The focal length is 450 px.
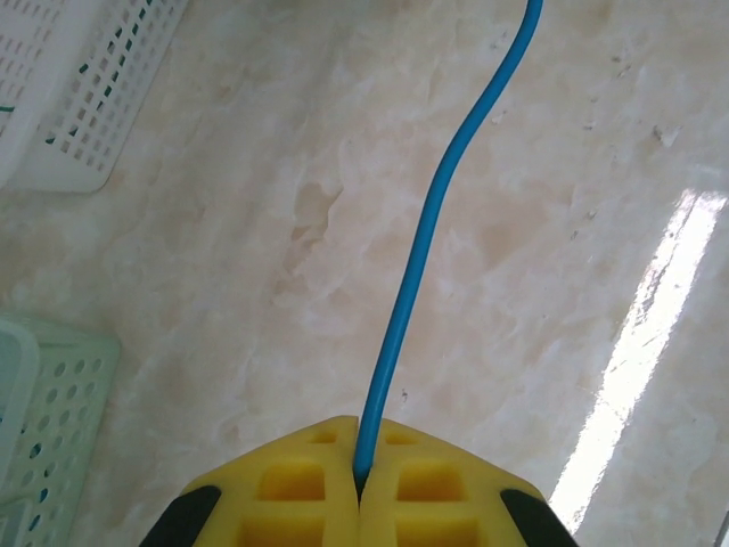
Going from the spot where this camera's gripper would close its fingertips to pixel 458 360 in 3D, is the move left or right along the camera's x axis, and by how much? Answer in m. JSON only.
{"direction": "right", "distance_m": 0.058}

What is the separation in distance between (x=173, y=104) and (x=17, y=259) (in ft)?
0.52

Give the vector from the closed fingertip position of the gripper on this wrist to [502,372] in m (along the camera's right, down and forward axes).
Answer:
(0.083, 0.020, 0.163)

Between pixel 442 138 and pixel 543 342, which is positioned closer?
pixel 543 342

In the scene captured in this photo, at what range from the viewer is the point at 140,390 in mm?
290

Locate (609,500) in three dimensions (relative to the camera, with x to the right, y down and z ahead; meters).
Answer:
(0.137, 0.121, 0.239)

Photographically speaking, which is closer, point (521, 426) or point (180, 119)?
point (521, 426)

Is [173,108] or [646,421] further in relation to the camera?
[173,108]

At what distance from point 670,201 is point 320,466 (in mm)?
270

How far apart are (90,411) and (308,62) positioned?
0.27 m

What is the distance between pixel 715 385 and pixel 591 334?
6.7 cm

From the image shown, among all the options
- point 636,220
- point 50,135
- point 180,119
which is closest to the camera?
point 50,135

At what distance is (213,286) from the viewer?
291 mm

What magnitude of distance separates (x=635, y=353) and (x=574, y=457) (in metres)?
0.07

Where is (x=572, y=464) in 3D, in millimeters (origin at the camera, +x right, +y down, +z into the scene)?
(119, 103, 244)

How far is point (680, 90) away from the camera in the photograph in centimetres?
26.1

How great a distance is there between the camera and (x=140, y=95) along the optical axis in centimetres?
30.6

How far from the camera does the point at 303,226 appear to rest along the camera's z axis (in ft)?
0.94

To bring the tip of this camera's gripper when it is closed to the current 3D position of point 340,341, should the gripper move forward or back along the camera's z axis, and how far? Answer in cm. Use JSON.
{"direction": "forward", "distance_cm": 18.0}

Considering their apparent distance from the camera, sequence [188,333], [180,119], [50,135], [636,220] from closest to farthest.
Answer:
1. [50,135]
2. [636,220]
3. [188,333]
4. [180,119]

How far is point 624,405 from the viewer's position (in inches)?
9.61

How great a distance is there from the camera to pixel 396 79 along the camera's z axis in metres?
0.29

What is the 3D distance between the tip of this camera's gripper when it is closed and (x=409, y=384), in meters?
0.17

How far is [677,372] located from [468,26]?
0.24m

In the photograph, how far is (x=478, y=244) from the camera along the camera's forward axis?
268 mm

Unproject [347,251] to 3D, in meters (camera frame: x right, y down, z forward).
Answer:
(-0.006, -0.016, 0.280)

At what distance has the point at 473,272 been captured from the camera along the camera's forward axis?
266 millimetres
